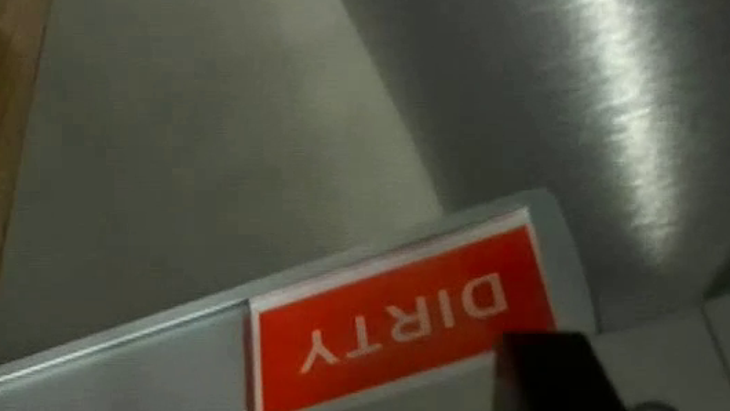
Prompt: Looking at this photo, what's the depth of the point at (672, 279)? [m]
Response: 0.241 metres

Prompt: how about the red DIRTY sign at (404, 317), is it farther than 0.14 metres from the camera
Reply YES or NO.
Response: YES

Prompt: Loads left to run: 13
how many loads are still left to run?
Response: There are 13 loads left to run.

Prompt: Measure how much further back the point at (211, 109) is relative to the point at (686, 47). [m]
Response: 0.060 metres

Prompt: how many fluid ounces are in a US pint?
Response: There are 16 US fluid ounces in a US pint.

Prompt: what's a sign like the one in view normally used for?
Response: showing whether something needs cleaning

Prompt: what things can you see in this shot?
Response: A labelled grey slider or holder, a shiny brushed-metal surface, a flat grey surface, a strip of brown at the left edge and a dark object at the bottom.

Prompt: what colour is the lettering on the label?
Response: The lettering is white.

